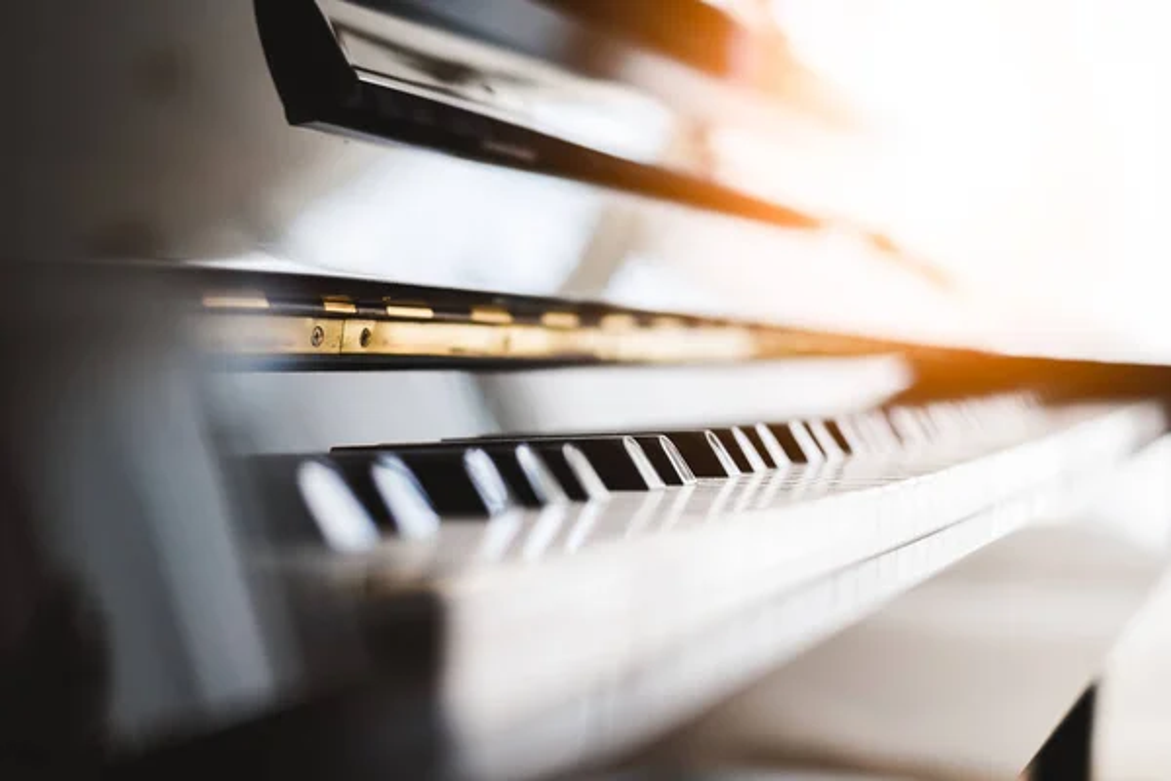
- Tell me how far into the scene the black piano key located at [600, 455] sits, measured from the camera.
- 76.7cm
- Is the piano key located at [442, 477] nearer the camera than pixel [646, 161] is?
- yes
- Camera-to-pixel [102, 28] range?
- 69.5cm
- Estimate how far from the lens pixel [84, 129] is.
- 68.2cm
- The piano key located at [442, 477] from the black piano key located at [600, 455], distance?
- 11.7cm
